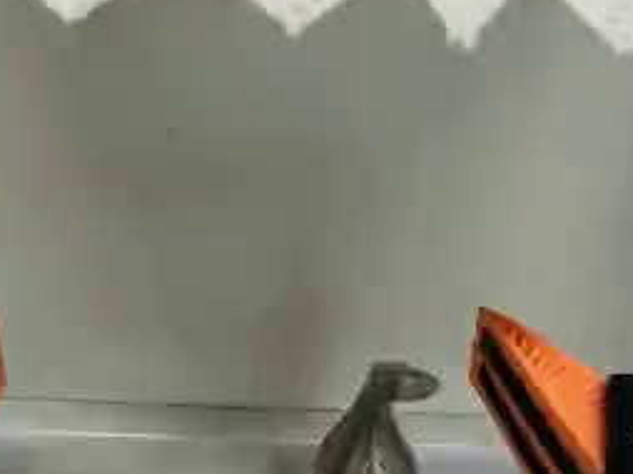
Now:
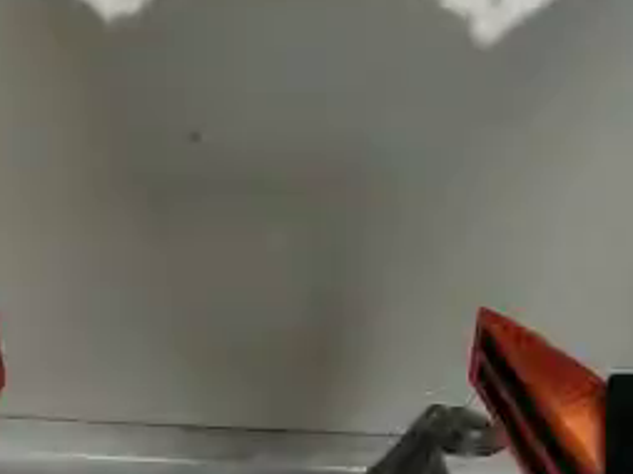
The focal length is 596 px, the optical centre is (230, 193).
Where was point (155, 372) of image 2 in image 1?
[140, 353]
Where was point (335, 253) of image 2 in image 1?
[303, 238]
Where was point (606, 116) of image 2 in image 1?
[542, 110]
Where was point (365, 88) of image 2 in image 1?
[325, 87]
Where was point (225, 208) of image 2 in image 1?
[201, 197]
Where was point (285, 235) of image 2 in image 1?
[257, 222]
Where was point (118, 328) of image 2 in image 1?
[105, 311]
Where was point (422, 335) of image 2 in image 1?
[385, 315]
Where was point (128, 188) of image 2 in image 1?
[112, 179]
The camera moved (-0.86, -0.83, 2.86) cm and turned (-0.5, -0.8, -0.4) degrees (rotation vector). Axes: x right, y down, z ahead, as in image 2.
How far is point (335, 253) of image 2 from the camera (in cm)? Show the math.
Match in image 1: (303, 238)
Lens distortion: small
With the camera's turn undone = (303, 238) rotated by (0.5, 0.8, 0.4) degrees = (311, 233)
Shift in x = 311 - 335 = -24 px
Pixels from centre = 311 - 230 = 81 px
Depth = (focal length * move right - pixels from centre * move ahead) / shift = (596 * (-0.86) - 81 * 2.86) / (-24) = (-512.56 - 231.66) / (-24) = -744.22 / (-24) = 31.0 cm
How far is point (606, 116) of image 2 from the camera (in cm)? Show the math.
Match in image 1: (542, 110)
Lens distortion: small
With the camera's turn undone = (542, 110) rotated by (0.5, 0.8, 0.4) degrees = (554, 106)
Shift in x = 554 - 606 = -52 px
Pixels from centre = 554 - 230 = 324 px
Depth = (focal length * move right - pixels from centre * move ahead) / shift = (596 * (-0.86) - 324 * 2.86) / (-52) = (-512.56 - 926.64) / (-52) = -1439.2 / (-52) = 27.7 cm
